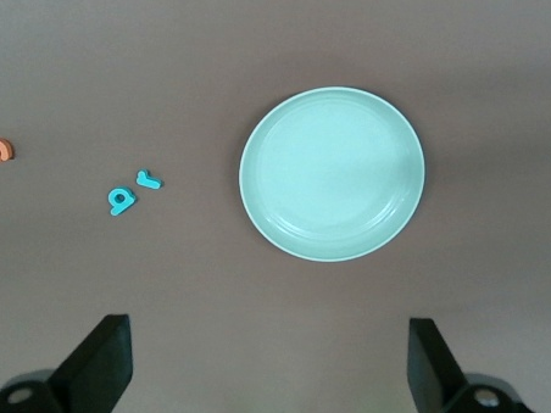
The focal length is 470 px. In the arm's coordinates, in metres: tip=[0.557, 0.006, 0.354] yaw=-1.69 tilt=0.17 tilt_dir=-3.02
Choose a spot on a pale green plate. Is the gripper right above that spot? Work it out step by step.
Pale green plate: pixel (333, 161)
Going straight down, the gripper lands at: (277, 122)
Gap right in the image ≈ 0.060 m
Gap up in the image ≈ -0.047 m
Image right, in the arm's axes = (cos(yaw), sin(yaw)) = (cos(-1.69), sin(-1.69)) = (-0.119, -0.993)
Image up, in the arm's axes = (-sin(yaw), cos(yaw)) = (0.993, -0.119)
Move = gap right * image right + gap up * image up = 0.060 * (-0.119, -0.993) + (-0.047) * (0.993, -0.119) = (-0.054, -0.054) m
Target = tip + move = (0.557, 0.006) + (-0.054, -0.054) = (0.503, -0.048) m
Length of the move = sqrt((-0.054)^2 + (-0.054)^2) = 0.076 m
Lined up (within 0.02 m)? 0.076 >= 0.02, so no
